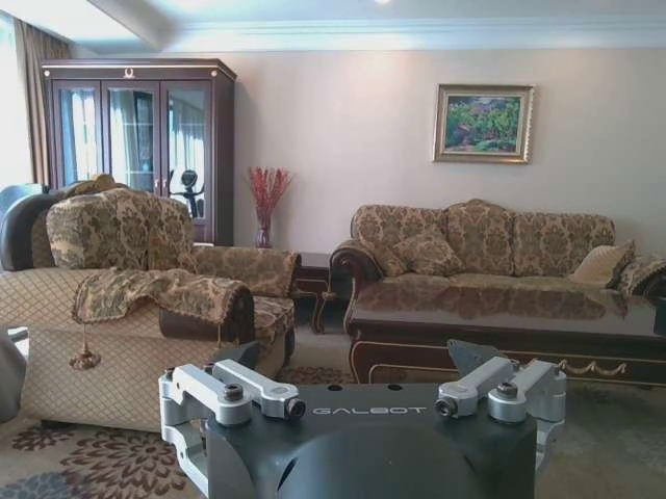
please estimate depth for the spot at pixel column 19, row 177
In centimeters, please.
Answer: approx. 341.5cm
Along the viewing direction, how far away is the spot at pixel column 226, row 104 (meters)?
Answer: approx. 3.547m
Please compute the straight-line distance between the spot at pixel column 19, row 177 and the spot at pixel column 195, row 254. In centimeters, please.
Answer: approx. 219.7cm
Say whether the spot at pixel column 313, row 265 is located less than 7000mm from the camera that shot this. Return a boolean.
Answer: true
